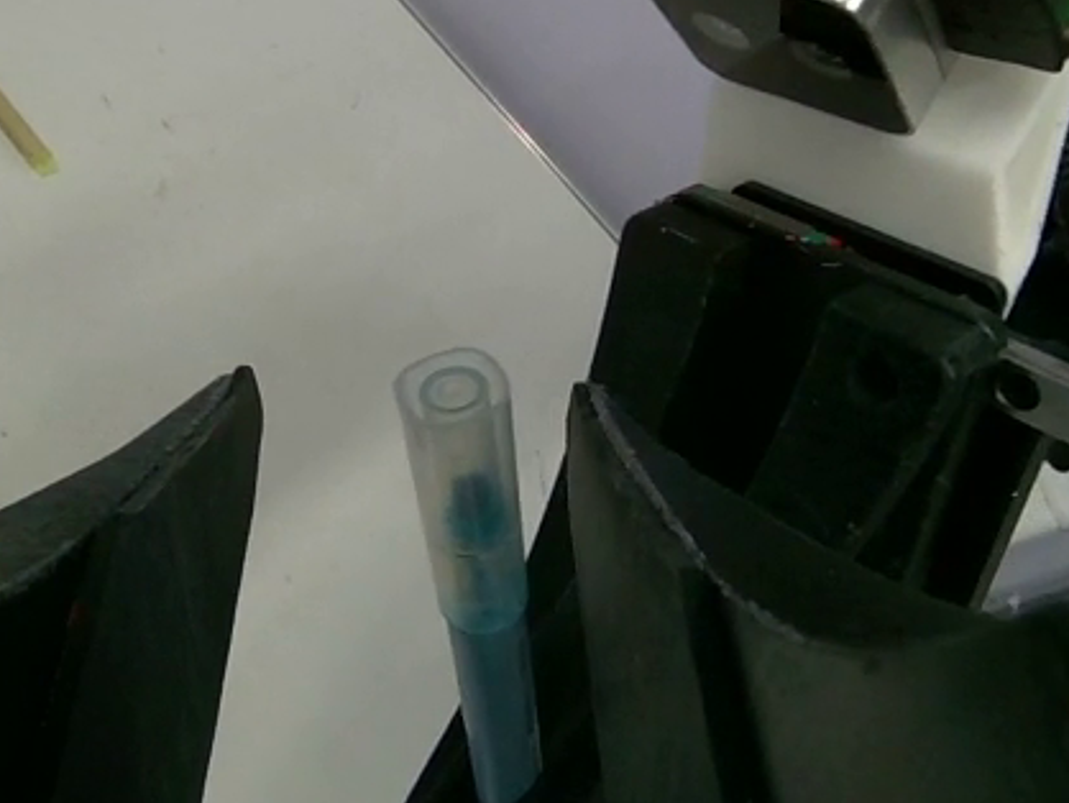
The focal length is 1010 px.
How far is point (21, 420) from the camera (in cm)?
44.3
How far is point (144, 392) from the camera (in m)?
0.484
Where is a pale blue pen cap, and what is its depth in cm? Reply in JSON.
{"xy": [453, 418], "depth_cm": 11.0}
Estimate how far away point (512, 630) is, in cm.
13.4
